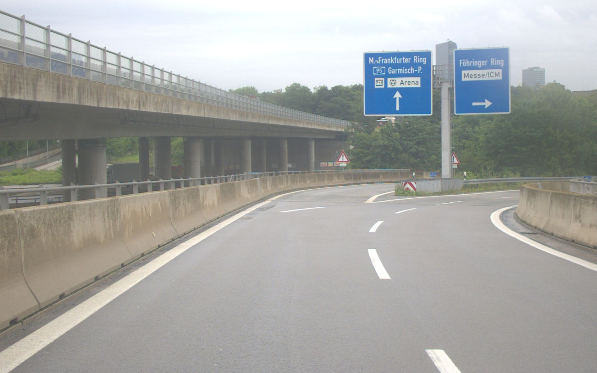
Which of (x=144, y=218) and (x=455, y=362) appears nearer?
(x=455, y=362)

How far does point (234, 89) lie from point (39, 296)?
56.7 metres

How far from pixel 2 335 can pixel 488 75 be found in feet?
207

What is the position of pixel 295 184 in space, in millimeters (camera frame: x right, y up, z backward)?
(-88, -105, -68477)

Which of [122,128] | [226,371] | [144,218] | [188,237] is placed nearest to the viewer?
[226,371]

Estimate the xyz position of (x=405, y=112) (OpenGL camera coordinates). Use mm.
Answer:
(7361, 4710, -71934)

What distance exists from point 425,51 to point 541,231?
4444 cm

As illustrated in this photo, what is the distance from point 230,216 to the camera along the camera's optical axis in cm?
3243

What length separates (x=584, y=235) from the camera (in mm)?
22682

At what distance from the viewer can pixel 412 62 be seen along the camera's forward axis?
71.5 m

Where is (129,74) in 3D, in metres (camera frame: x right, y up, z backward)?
(-5.48, 3.53, -34.91)

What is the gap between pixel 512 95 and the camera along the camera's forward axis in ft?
227

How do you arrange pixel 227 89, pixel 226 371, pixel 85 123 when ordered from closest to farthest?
pixel 226 371 → pixel 85 123 → pixel 227 89

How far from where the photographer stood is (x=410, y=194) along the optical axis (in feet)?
205

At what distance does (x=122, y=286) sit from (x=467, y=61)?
58.7 metres

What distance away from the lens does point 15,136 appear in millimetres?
33939

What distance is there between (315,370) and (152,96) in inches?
1211

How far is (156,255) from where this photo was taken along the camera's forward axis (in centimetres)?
1828

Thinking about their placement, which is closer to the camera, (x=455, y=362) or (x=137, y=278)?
(x=455, y=362)

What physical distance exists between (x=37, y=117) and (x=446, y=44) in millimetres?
44117

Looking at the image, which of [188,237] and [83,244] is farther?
[188,237]

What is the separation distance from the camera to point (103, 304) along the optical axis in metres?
11.9

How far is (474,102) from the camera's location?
70.2 m
